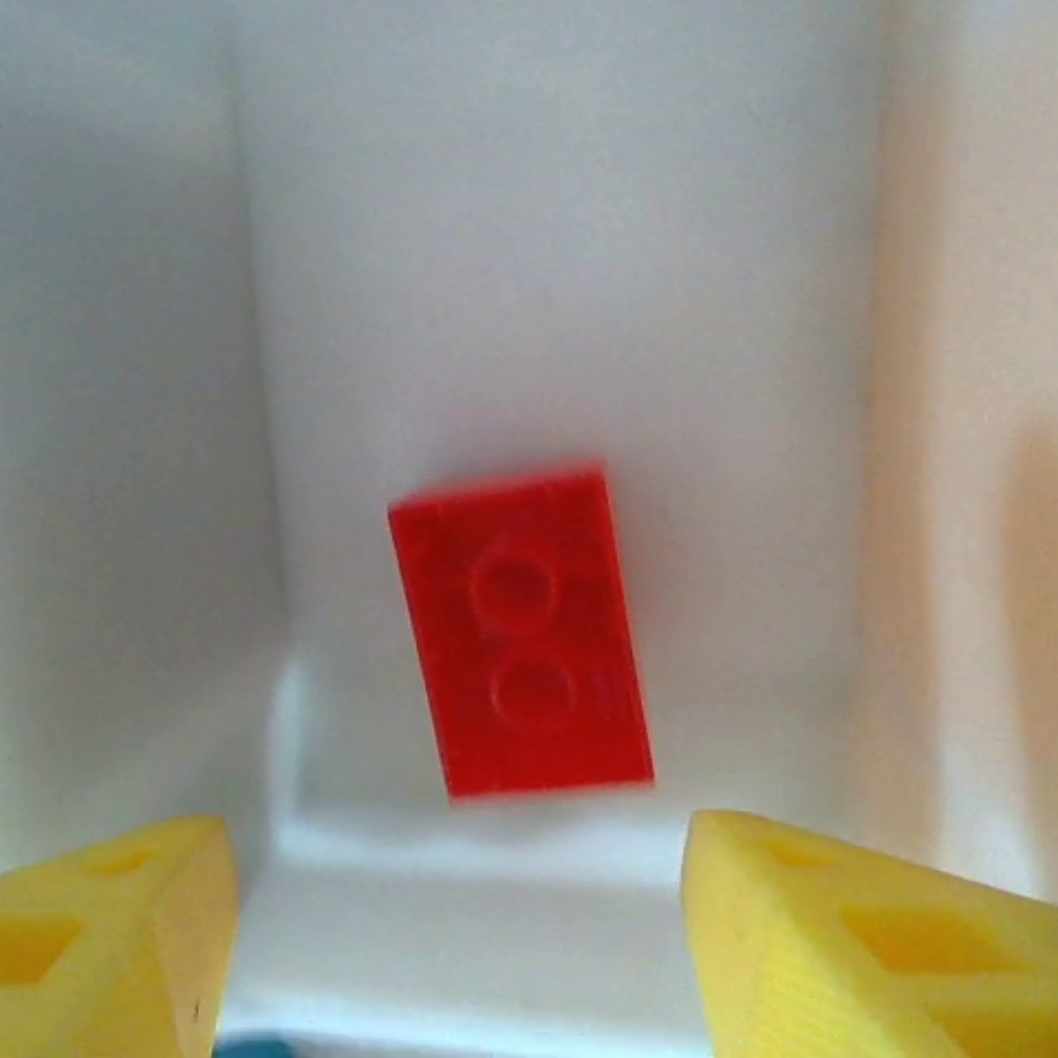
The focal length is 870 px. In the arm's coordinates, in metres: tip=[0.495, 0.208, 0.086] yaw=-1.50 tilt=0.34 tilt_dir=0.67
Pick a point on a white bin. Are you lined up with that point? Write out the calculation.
White bin: pixel (408, 265)
Where the gripper would land: (502, 726)
Gap right in the image ~ -0.019 m
Gap up in the image ~ 0.070 m
Image right, in the arm's axes = (cos(yaw), sin(yaw)) = (cos(-1.50), sin(-1.50)) = (0.071, -0.997)
Image up, in the arm's axes = (-sin(yaw), cos(yaw)) = (0.997, 0.071)
Move = gap right * image right + gap up * image up = -0.019 * (0.071, -0.997) + 0.070 * (0.997, 0.071) = (0.068, 0.024) m
Goal = tip + move = (0.495, 0.208) + (0.068, 0.024) = (0.563, 0.232) m
Distance to move = sqrt(0.068**2 + 0.024**2) = 0.072 m
Lined up (within 0.02 m)? 0.072 >= 0.02, so no
